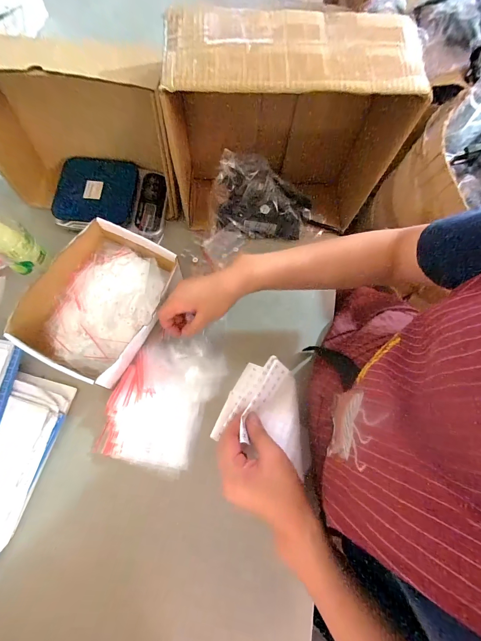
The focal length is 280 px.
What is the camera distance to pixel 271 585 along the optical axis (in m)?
0.40

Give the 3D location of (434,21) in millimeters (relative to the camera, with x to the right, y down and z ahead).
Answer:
(428, -654, 688)

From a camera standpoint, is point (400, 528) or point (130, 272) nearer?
point (400, 528)

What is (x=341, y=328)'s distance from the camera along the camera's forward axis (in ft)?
1.58

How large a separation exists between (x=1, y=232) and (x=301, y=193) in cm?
50.0

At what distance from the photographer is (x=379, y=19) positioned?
1.210 ft

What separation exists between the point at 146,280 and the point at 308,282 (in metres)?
0.27

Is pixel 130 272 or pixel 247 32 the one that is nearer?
pixel 247 32

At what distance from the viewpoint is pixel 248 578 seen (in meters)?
0.41

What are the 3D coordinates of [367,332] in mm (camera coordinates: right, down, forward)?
(186, 21, 412)

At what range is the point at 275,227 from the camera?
0.53 meters

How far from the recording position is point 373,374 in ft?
0.90

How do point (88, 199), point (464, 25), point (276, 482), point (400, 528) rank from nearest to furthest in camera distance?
1. point (400, 528)
2. point (276, 482)
3. point (88, 199)
4. point (464, 25)

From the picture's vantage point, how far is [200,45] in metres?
0.34

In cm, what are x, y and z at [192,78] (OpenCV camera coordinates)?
(-5.4, -26.5, 33.2)

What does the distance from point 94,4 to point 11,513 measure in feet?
4.48

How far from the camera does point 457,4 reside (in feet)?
2.22

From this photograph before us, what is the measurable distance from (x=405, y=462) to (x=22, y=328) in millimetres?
521

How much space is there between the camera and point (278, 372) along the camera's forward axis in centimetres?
36.7

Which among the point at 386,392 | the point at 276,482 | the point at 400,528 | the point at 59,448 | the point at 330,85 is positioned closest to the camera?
the point at 400,528

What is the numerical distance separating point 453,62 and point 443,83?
32 mm

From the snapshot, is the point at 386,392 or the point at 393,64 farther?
the point at 393,64

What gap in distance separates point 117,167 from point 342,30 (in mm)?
412
